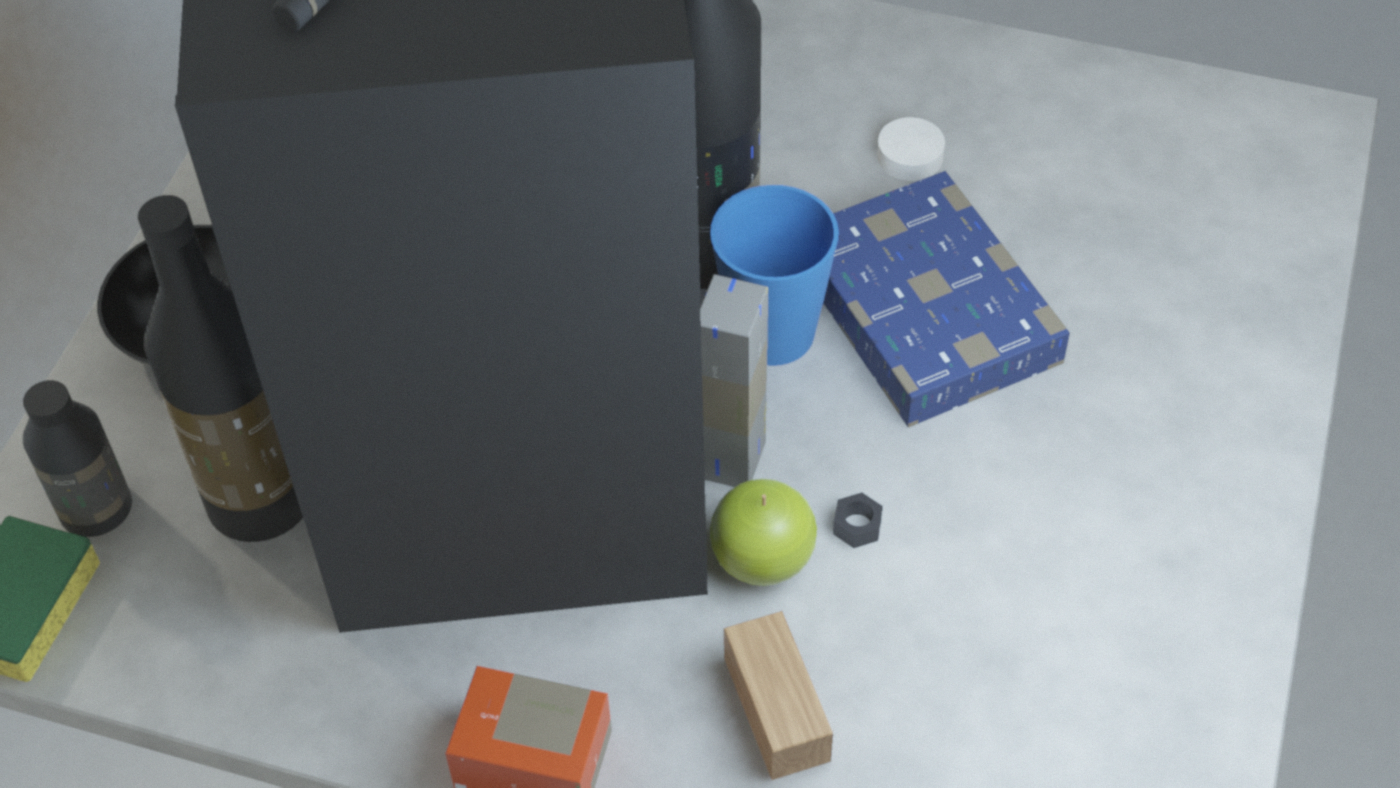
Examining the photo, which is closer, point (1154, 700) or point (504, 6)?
point (504, 6)

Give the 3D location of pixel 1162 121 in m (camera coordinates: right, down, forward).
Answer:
(0.376, -0.222, 1.657)

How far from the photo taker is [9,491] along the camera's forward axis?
1456 mm

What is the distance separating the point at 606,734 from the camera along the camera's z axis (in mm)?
1315

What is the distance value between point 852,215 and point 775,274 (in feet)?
0.260

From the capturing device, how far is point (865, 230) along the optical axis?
1.541 m

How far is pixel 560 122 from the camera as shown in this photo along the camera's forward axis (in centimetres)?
101.8

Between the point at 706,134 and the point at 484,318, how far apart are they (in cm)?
34.5

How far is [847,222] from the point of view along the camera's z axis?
1.546 metres

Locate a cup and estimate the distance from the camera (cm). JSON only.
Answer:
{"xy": [779, 248], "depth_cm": 150.7}

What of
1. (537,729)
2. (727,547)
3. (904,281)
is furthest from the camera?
(904,281)

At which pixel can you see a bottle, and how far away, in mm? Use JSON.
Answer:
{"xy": [74, 461], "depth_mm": 1363}

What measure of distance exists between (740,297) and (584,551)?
195 mm

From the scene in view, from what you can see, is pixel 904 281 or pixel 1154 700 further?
pixel 904 281

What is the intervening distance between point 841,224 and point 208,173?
63.3cm

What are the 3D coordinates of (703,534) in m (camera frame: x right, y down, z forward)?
(0.002, 0.092, 1.334)

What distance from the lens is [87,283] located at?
103.12 inches

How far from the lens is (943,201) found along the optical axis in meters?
1.557

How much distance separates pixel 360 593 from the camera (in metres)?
1.345
